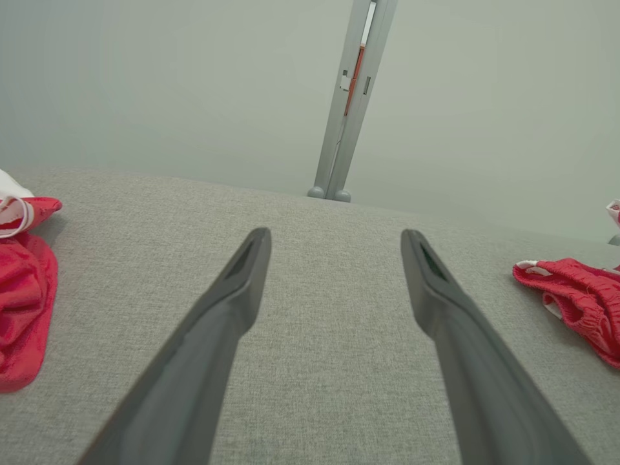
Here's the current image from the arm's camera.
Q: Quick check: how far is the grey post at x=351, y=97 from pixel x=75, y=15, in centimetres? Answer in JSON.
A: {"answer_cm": 51}
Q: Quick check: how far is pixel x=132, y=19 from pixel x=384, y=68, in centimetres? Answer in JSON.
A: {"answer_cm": 47}
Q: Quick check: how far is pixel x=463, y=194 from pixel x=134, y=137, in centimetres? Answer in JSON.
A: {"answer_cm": 78}
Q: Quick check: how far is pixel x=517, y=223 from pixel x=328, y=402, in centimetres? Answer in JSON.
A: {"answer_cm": 91}
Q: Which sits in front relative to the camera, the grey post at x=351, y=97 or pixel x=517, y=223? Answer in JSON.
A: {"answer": "grey post at x=351, y=97"}
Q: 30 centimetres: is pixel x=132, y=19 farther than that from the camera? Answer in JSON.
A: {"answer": true}
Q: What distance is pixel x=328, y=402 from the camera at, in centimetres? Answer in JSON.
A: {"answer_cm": 19}
